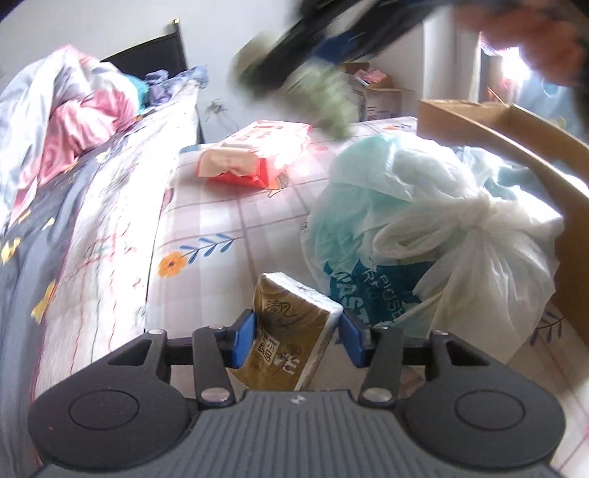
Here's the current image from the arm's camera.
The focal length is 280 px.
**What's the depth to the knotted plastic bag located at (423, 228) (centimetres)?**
Approximately 17.8 centimetres.

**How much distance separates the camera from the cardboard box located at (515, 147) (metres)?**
0.193 metres, roughly.

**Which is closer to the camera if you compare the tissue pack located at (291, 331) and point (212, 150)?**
the tissue pack located at (291, 331)

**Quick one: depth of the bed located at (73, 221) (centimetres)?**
I'd estimate 32.1 centimetres.

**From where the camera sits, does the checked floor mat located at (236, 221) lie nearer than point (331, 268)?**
No

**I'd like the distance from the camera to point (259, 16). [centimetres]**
127.6 centimetres, roughly.

